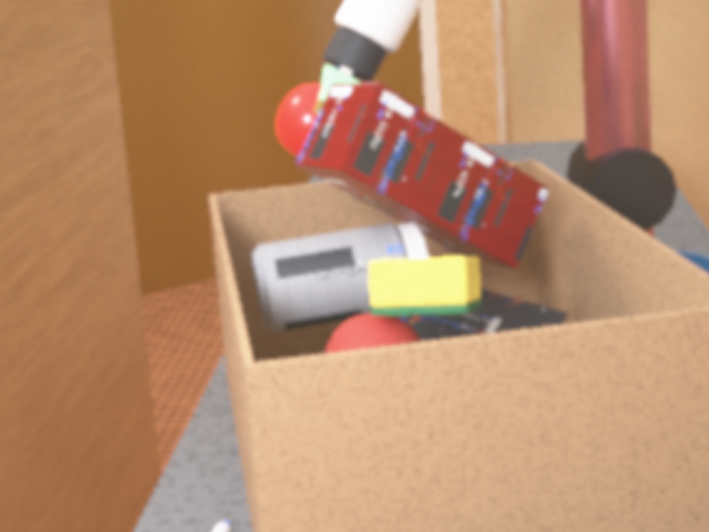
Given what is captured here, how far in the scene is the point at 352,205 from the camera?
3.465 feet

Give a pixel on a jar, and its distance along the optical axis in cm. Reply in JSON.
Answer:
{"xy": [327, 274], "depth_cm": 90.4}

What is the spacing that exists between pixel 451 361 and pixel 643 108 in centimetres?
56.4

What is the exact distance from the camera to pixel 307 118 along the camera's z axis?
1117mm

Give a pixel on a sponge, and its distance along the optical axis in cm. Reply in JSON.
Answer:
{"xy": [424, 287], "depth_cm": 78.7}

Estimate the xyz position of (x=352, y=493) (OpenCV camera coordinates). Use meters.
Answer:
(-0.002, 0.130, 0.694)

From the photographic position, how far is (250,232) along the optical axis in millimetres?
1047

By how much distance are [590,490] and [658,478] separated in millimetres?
42

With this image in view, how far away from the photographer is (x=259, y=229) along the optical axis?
1.05 meters

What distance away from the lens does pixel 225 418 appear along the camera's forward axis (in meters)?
1.00

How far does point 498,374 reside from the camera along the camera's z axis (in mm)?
688

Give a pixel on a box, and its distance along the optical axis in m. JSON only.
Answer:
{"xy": [421, 172], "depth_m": 0.898}

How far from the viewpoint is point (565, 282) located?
1023 millimetres

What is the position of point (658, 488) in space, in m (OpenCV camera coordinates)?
(0.181, 0.131, 0.728)

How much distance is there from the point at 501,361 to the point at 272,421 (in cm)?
13.5

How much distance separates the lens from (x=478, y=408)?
692 mm
